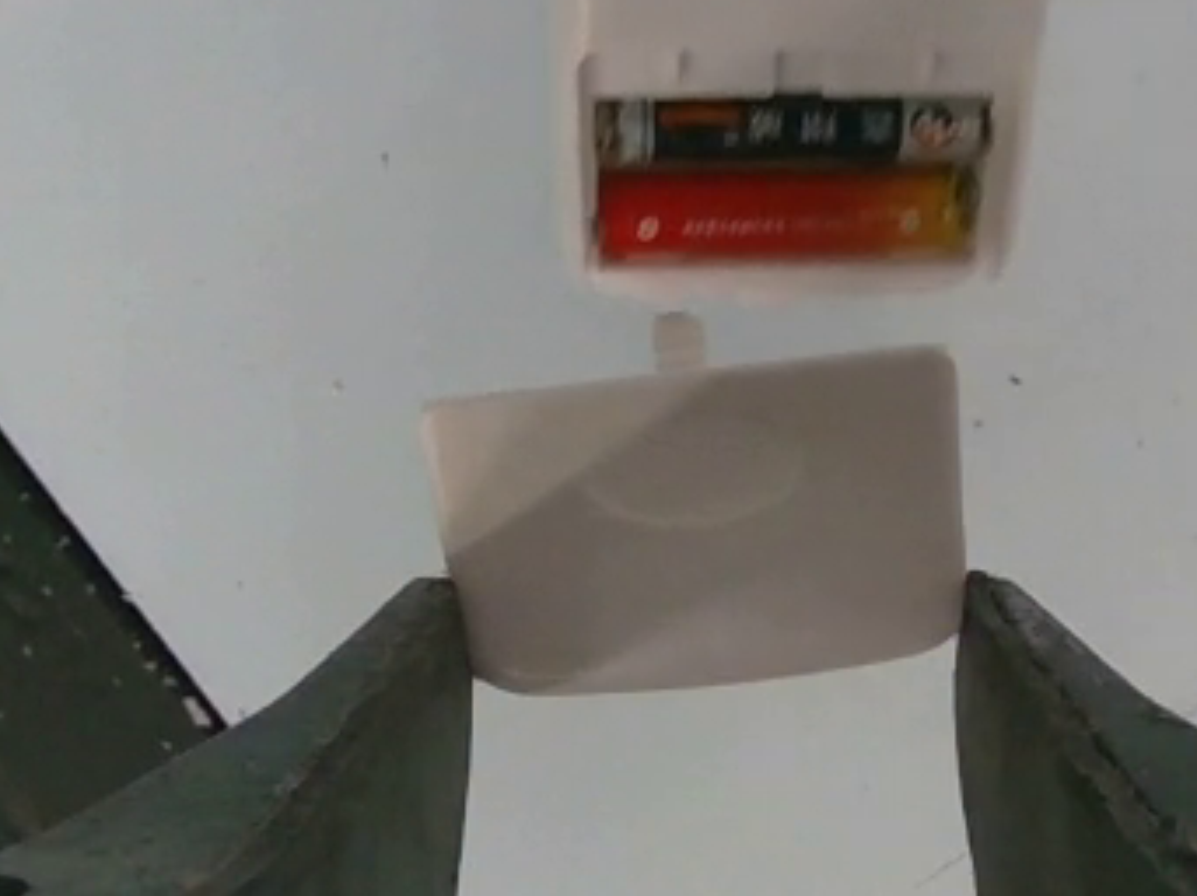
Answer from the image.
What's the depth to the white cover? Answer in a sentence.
The white cover is at a depth of 5.7 inches.
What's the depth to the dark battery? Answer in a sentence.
The dark battery is at a depth of 6.6 inches.
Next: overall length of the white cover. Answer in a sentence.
Along its longest axis, the white cover measures 2.0 inches.
